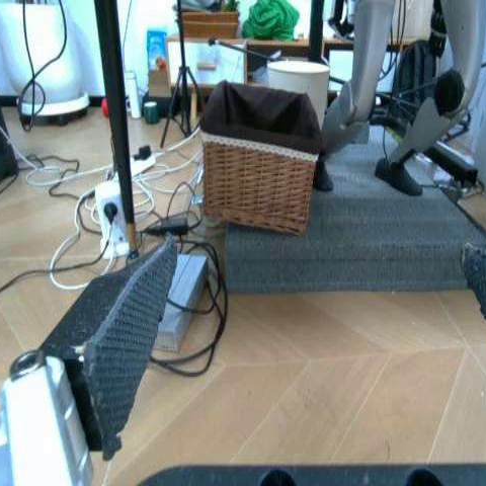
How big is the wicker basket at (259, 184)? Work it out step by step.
True size ≈ 28.5 cm
Edges: (205, 175), (310, 194)
Size in the image = √((310 − 205)² + (194 − 175)²) = 107 px
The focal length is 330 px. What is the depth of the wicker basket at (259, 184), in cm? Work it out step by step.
Distance = focal length × true size ÷ size in the image = 330 × 28.5 ÷ 107 = 87.9 cm
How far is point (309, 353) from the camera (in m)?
0.783
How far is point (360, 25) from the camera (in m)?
0.876
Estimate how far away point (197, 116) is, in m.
2.194
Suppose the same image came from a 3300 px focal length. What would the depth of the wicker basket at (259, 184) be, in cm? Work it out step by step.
Distance = focal length × true size ÷ size in the image = 3300 × 28.5 ÷ 107 = 879.0 cm
